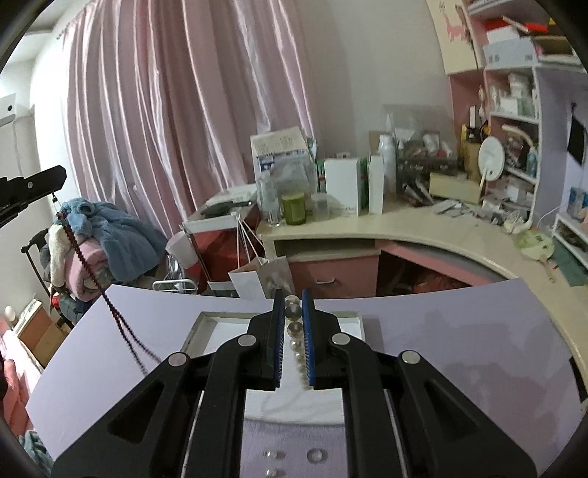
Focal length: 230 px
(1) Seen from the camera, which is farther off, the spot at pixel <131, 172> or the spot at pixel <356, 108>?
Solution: The spot at pixel <131, 172> is deeper.
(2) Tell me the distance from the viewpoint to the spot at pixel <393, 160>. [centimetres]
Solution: Roughly 80 centimeters.
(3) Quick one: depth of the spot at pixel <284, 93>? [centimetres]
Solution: Depth: 84 centimeters.
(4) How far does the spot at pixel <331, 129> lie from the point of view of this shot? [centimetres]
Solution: Its depth is about 91 centimeters.
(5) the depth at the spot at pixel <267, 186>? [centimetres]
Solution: 70 centimeters or so.
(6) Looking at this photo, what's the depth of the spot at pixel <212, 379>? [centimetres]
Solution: About 5 centimeters.
